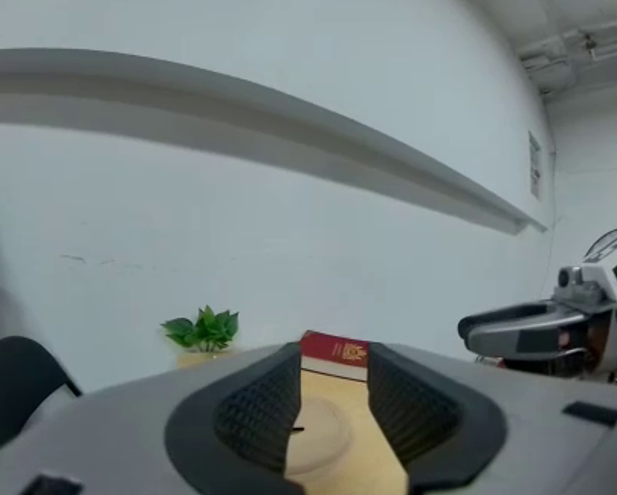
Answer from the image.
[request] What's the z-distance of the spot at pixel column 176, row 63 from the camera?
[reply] 42.0 cm
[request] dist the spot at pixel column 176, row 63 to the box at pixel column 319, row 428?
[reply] 83.2 cm
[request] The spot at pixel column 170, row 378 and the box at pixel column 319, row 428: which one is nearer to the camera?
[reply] The spot at pixel column 170, row 378
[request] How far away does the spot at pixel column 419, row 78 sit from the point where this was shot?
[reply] 72.5 cm
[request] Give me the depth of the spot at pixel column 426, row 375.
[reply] 7.5 cm
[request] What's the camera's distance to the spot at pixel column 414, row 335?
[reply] 108.3 cm
